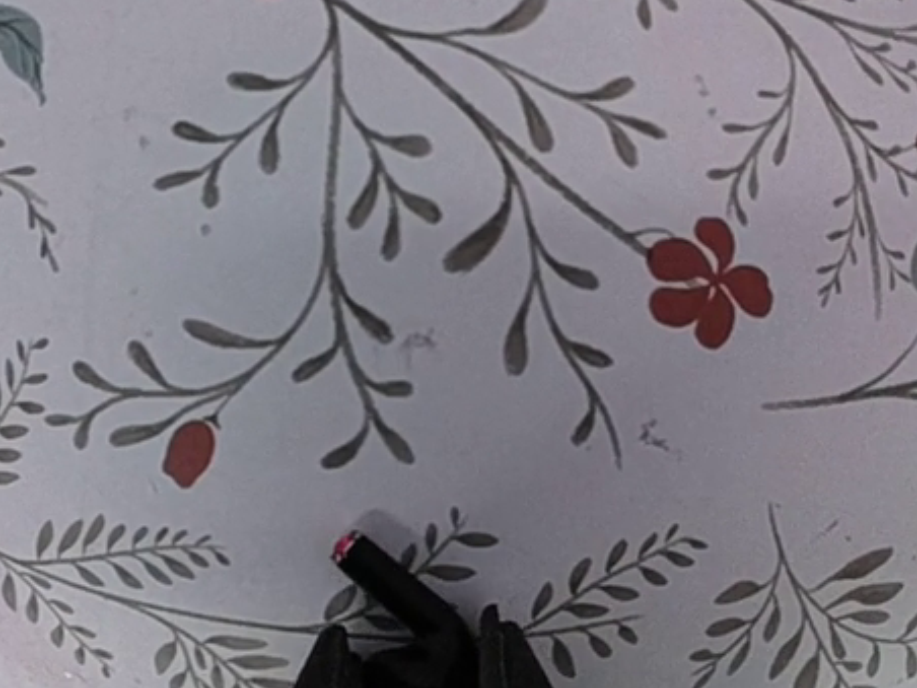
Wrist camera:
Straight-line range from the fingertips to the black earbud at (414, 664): 0.6 cm.
